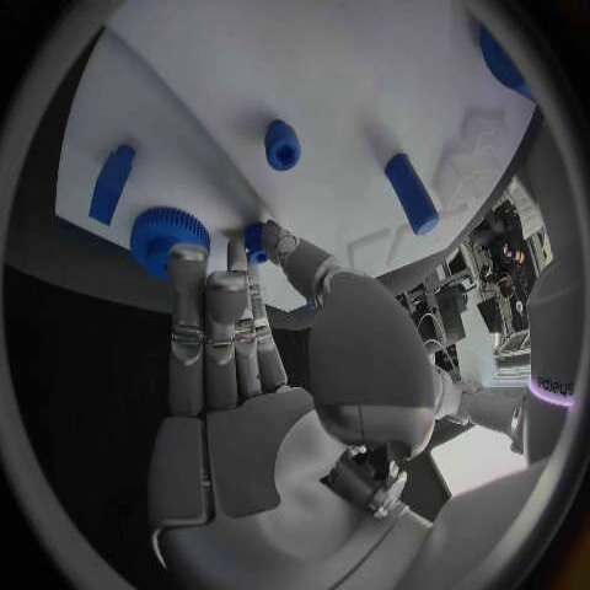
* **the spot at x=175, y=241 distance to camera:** 9 cm
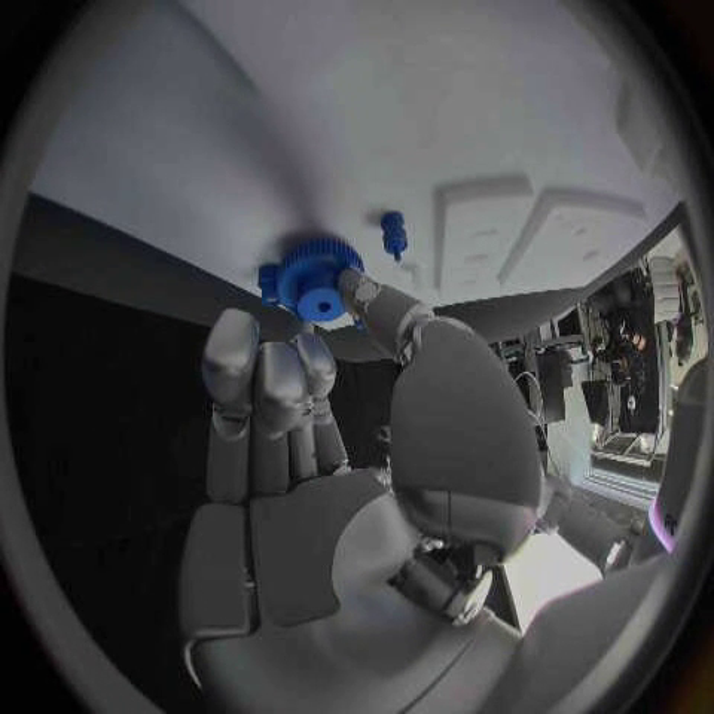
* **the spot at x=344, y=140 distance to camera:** 6 cm
